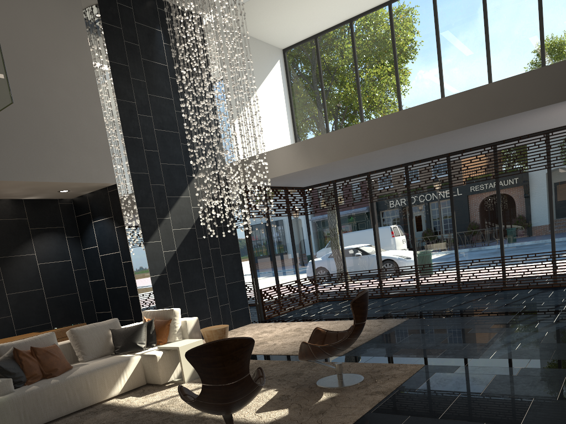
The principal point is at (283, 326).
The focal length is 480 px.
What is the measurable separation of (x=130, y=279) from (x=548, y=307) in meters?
6.46

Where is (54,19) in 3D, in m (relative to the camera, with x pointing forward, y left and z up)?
(6.65, 3.19, 4.30)

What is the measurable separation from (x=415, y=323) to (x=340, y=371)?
9.62 feet

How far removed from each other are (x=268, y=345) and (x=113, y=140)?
13.1 ft

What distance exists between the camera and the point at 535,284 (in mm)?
9018

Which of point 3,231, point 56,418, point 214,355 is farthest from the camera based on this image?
point 3,231

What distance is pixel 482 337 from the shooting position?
19.4 feet

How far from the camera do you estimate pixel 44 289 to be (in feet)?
25.4

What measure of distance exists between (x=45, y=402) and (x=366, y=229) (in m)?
7.90

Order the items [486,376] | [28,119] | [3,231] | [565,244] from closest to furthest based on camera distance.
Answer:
[486,376]
[28,119]
[3,231]
[565,244]

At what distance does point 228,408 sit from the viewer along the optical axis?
132 inches

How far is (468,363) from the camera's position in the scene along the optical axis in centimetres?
492

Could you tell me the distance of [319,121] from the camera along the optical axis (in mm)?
10898

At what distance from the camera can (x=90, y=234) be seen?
808 cm

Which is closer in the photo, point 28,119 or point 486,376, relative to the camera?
point 486,376

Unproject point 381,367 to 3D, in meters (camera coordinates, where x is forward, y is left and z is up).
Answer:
(5.20, -1.08, -0.45)

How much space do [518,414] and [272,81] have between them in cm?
965

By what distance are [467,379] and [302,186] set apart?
7.83 metres

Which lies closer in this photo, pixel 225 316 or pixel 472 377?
pixel 472 377

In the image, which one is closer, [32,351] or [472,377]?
[472,377]

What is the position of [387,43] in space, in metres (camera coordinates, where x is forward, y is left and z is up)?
(9.66, -2.12, 5.74)

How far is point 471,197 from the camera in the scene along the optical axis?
937 centimetres

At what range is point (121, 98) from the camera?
7.51 m
